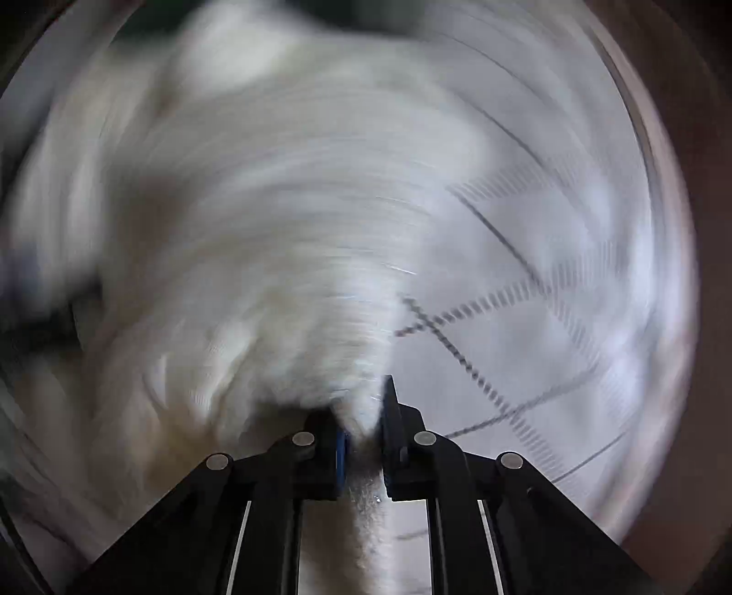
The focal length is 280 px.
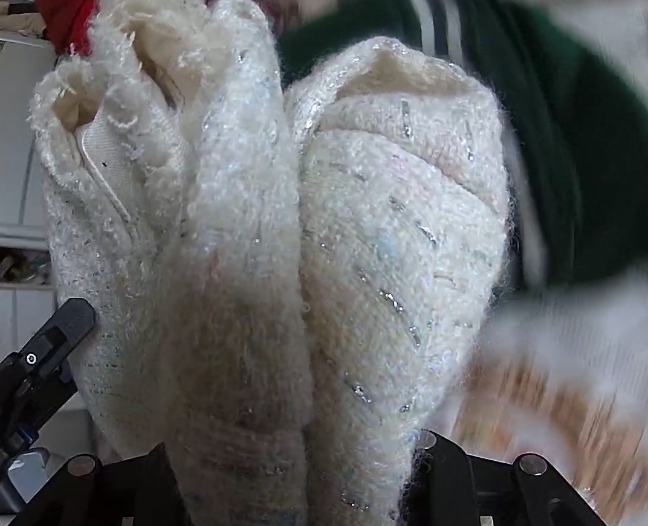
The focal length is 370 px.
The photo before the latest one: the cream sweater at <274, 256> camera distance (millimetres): 108
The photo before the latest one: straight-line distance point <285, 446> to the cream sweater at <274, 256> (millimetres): 72
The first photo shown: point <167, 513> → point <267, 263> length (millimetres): 96
